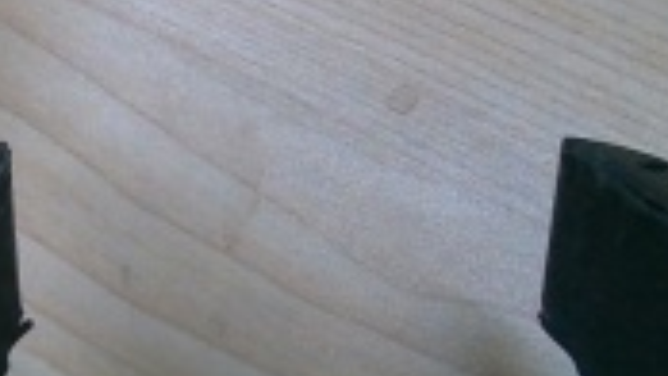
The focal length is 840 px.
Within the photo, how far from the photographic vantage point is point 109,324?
0.402 feet

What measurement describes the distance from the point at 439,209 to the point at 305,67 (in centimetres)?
3.3

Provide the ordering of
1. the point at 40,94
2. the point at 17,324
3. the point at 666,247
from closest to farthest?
the point at 666,247 < the point at 17,324 < the point at 40,94

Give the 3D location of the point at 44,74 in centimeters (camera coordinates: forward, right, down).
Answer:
(14.0, -5.1, -2.0)

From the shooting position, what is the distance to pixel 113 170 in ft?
0.435

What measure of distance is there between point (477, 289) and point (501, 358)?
0.033ft

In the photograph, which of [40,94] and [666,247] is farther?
[40,94]

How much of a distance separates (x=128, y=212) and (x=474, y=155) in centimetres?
5.5

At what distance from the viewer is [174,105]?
0.452 feet

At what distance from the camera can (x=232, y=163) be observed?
13.3 centimetres

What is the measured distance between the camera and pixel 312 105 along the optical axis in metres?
0.138

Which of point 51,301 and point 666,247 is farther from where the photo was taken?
point 51,301

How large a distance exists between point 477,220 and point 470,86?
0.023 m

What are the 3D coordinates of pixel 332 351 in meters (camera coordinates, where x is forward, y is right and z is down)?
(0.122, -0.001, 0.023)

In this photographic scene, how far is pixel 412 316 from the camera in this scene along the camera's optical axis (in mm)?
124

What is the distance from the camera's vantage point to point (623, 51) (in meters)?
0.142

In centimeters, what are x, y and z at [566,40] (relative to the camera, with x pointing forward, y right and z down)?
(14.3, 3.8, -2.5)

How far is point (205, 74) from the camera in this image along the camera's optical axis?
0.460 ft

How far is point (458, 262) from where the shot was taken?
0.417 ft

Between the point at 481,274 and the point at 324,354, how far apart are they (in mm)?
26

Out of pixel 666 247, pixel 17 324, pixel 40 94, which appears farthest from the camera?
pixel 40 94

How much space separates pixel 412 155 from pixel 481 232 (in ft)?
0.052

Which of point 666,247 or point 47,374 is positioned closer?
point 666,247
